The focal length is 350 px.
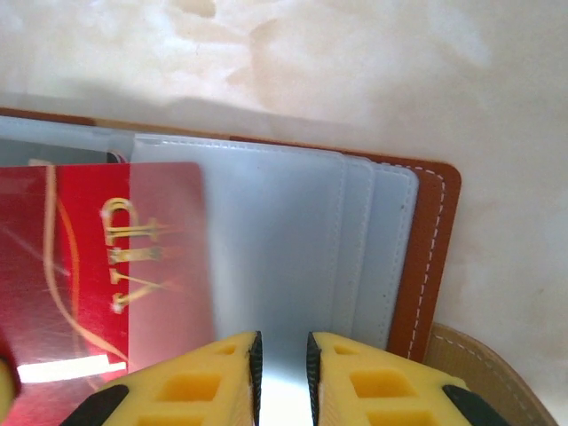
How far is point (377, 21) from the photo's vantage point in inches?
3.27

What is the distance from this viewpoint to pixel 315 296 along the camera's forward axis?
0.09 metres

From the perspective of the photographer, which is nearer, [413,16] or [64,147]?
[413,16]

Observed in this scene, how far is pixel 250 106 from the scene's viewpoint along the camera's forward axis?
0.09m

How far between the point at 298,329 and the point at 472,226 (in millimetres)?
51

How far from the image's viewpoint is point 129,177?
3.28 inches

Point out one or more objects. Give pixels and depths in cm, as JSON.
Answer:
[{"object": "red card", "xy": [89, 258], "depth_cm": 8.6}, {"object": "cover", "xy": [424, 258], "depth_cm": 8.6}]

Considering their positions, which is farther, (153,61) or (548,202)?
(153,61)

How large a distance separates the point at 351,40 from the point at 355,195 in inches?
1.50

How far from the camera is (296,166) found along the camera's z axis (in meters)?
0.09

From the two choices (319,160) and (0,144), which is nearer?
(319,160)

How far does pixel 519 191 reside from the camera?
0.08 meters

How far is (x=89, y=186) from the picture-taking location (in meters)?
0.08

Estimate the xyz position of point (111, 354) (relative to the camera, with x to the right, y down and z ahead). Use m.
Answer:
(-0.047, 0.037, 0.094)

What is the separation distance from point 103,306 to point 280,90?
0.239 feet

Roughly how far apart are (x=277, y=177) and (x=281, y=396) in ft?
0.20

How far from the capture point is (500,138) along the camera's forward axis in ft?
0.26

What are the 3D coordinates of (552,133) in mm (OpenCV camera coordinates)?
(60, -19, 77)
